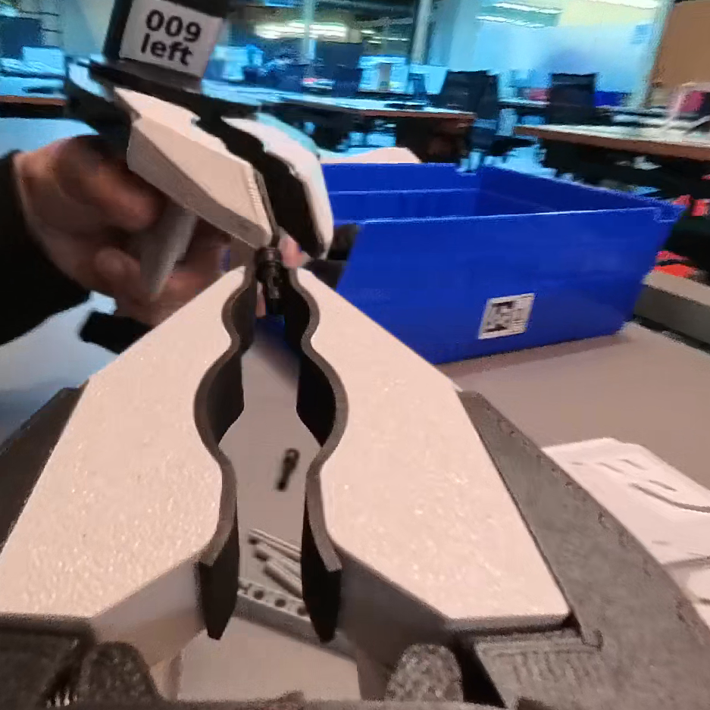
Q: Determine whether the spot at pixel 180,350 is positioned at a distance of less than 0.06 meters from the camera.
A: no
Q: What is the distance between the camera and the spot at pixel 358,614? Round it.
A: about 0.07 meters
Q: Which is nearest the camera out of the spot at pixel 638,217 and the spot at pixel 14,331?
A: the spot at pixel 14,331
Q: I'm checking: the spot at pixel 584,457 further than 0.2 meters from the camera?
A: yes
